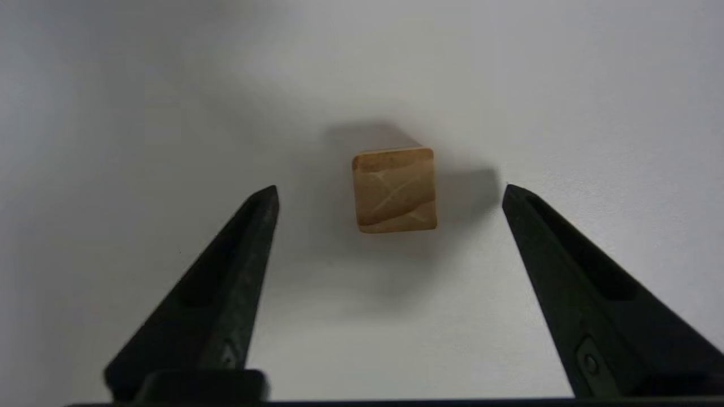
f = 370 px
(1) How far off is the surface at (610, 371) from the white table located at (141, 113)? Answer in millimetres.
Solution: 166 millimetres or so.
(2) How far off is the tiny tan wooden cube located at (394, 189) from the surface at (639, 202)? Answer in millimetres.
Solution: 96 millimetres or so.
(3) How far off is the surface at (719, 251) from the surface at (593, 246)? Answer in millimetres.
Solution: 89 millimetres or so.
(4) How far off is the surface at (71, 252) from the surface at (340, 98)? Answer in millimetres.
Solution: 131 millimetres or so.
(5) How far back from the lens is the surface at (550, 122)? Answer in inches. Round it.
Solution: Looks like 5 inches.
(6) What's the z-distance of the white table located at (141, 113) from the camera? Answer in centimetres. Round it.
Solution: Close to 14 centimetres.
